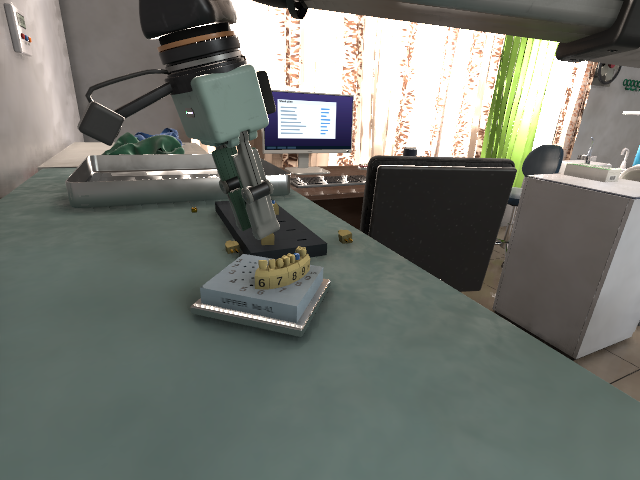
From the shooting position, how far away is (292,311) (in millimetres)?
325

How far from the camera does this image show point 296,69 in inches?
81.88

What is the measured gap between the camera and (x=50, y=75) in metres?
1.380

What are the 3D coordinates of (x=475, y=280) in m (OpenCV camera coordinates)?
(0.487, 0.127, 1.114)

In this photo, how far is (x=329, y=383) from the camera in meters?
0.276

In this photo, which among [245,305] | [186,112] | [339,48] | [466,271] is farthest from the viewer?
[339,48]

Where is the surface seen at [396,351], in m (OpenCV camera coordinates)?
(0.068, 0.099, 0.316)

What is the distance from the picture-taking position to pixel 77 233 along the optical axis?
54.6cm

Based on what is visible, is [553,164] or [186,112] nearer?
[186,112]

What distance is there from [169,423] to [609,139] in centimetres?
518.7

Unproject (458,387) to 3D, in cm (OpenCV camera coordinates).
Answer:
(10.8, 11.5, 27.8)

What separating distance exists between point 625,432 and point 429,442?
14.0 centimetres

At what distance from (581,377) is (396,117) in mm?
2393

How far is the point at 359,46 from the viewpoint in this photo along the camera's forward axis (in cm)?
219.0

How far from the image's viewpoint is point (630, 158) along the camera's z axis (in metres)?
4.308

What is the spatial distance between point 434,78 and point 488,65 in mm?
489

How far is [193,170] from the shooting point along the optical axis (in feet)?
3.453

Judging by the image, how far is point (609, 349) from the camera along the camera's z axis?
1812 mm

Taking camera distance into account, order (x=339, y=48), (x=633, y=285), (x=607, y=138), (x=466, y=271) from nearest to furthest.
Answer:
(x=466, y=271) < (x=633, y=285) < (x=339, y=48) < (x=607, y=138)

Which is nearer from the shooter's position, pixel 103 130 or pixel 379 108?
pixel 103 130

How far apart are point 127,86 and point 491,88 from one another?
2522mm

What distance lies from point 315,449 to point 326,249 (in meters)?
0.310

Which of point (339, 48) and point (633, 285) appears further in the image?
point (339, 48)
